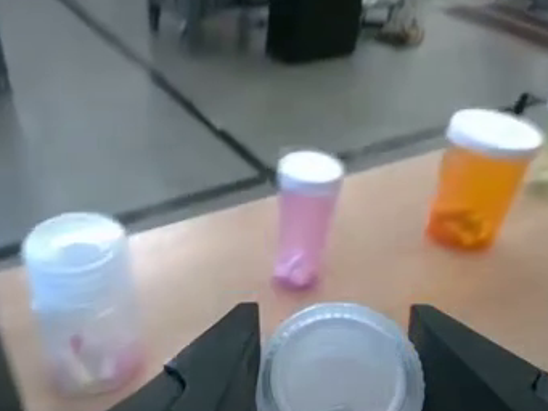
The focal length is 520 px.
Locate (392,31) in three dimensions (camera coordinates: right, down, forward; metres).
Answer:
(0.925, -1.346, 4.084)

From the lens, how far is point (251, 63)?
3225 millimetres

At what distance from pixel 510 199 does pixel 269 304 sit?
13.8 centimetres

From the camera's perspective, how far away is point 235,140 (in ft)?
7.919

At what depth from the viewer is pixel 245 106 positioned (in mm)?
2721

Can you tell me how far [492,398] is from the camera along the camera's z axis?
6.8cm

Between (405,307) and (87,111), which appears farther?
(87,111)

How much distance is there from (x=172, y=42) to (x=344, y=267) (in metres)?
3.389

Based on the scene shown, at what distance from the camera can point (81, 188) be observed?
1.997m

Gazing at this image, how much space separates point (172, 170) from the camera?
2.159 m

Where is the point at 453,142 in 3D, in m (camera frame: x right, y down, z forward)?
(0.091, -0.032, 0.261)

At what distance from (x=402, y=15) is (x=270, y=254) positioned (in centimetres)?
441.3

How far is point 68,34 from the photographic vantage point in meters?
3.358

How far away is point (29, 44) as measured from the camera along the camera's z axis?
124.69 inches

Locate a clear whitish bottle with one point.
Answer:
[333, 405]

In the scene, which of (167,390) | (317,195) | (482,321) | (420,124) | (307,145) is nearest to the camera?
(167,390)

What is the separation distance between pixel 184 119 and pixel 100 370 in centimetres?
242.4

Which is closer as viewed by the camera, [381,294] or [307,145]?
[381,294]
